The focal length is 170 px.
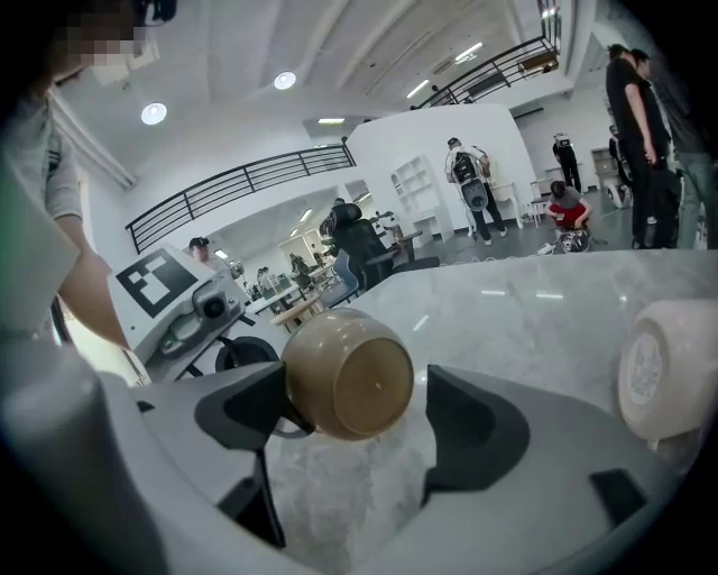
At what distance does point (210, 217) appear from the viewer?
291.3 centimetres

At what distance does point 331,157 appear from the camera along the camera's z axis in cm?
414.3

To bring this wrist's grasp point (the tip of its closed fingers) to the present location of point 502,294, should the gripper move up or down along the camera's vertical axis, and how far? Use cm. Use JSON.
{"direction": "up", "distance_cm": 3.6}

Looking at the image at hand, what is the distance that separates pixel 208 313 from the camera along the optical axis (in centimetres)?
11.1

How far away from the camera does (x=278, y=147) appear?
349.6 centimetres

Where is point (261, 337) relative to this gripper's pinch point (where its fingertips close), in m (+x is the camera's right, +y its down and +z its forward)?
(-0.078, -0.005, 0.031)

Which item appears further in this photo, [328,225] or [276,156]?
[276,156]

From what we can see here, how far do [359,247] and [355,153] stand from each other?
4.408 meters

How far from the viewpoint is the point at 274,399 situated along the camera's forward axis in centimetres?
6.8

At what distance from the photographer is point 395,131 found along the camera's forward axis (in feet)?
9.796

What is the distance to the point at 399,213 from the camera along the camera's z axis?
13.687 feet

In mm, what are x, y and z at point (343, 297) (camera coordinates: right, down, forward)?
(-121, 125, 1598)

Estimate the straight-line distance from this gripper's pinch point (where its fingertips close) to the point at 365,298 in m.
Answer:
0.366

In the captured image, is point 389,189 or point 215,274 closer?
point 215,274

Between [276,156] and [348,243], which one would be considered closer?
[348,243]

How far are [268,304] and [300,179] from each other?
3.874m

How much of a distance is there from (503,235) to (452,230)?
1329 millimetres

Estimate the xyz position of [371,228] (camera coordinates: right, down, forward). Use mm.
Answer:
(144, -520, 1540)

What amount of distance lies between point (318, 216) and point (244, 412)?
5.637 metres

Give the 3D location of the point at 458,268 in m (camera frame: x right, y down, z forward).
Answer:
(0.241, -0.035, 0.365)

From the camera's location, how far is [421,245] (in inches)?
151.22

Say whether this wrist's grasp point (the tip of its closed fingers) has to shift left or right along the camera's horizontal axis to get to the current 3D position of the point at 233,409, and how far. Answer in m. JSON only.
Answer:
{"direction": "left", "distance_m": 0.036}

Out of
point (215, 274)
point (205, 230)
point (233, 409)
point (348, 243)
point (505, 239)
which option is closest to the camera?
point (233, 409)

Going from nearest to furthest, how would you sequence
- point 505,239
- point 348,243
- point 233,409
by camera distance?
point 233,409
point 348,243
point 505,239

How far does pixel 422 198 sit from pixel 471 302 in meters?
4.038

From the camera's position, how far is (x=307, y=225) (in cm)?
502.1

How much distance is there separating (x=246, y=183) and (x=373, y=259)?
4.076 m
